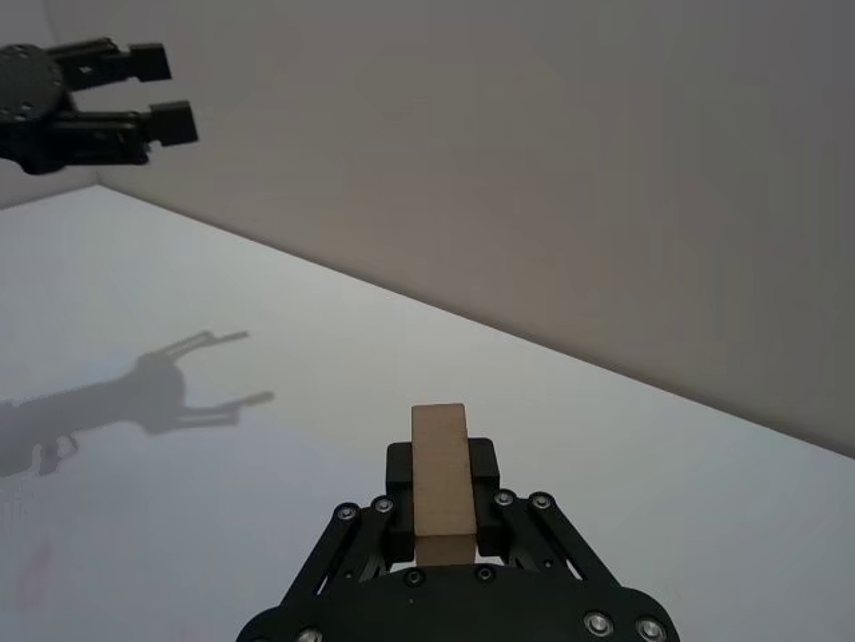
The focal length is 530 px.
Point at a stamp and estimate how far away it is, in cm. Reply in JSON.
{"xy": [441, 483], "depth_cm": 15.0}
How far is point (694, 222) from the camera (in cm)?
35.7
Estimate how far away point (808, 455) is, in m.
0.373
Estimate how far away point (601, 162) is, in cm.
37.2
